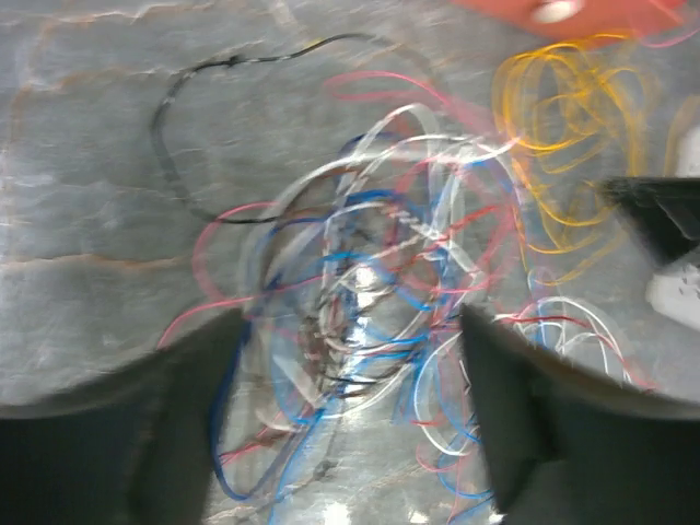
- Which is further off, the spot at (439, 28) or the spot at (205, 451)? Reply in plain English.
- Looks like the spot at (439, 28).
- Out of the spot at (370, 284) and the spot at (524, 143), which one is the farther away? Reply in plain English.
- It's the spot at (524, 143).
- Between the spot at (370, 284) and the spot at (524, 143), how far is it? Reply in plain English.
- Straight line: 15.7 cm.
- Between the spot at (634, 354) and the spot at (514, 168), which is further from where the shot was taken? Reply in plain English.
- The spot at (634, 354) is further.
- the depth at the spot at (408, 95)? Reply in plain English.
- I'd estimate 23.7 cm.
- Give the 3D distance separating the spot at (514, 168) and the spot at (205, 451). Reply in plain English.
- 26.3 cm or so.
